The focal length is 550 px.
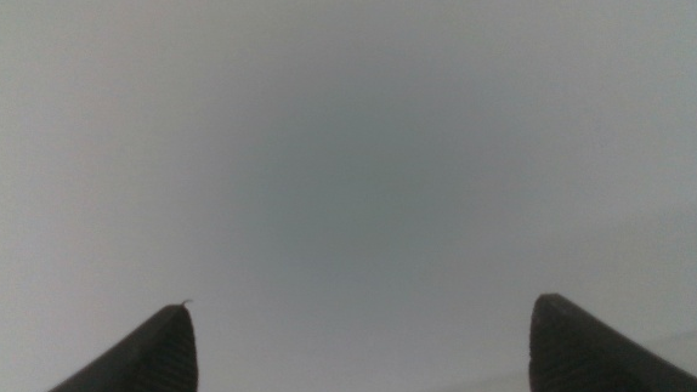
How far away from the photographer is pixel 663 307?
0.657 metres

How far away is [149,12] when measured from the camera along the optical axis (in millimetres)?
495

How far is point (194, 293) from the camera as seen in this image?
57.6cm

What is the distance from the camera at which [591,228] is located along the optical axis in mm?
613

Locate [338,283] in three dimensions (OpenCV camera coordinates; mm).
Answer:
(-11, 95, 594)

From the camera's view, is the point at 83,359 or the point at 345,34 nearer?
the point at 345,34

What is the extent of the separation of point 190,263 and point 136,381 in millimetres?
495

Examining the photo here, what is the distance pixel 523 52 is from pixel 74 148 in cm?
43.8

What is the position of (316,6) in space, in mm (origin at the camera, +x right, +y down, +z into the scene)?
(-29, -174, 506)

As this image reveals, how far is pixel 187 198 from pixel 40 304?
18.8cm

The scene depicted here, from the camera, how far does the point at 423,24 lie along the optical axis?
1.707ft

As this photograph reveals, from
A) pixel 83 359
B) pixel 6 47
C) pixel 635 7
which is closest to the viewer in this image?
pixel 6 47

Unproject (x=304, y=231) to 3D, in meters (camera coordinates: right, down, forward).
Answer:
(-0.046, 0.037, 0.569)

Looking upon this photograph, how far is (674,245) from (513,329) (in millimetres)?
206

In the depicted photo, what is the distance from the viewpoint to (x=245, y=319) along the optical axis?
594 mm

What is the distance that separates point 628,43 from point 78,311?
2.032 feet

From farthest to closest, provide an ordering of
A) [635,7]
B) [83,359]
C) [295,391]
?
[295,391] > [83,359] > [635,7]

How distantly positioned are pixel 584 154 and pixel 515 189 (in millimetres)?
81

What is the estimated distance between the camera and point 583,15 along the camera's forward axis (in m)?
0.536

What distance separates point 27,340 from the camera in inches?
22.49

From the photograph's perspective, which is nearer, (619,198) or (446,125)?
(446,125)

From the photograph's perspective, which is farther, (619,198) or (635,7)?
(619,198)

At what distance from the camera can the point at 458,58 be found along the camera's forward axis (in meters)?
0.534
